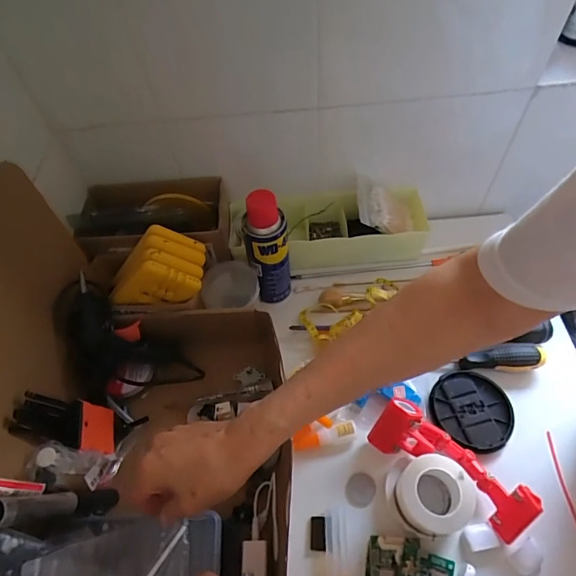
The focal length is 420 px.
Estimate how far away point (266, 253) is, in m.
0.485
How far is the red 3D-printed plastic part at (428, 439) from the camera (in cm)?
41.7
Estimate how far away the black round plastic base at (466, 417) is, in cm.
46.5
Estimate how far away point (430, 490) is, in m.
0.364
